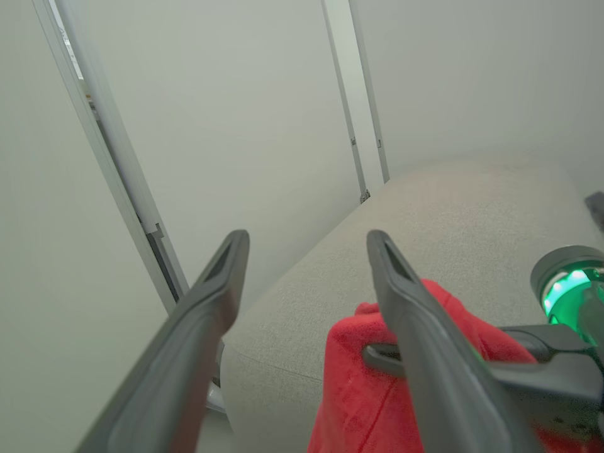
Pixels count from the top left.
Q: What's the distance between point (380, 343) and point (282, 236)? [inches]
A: 36.4
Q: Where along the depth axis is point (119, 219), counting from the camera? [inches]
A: 25.0
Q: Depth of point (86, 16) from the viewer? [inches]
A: 22.2
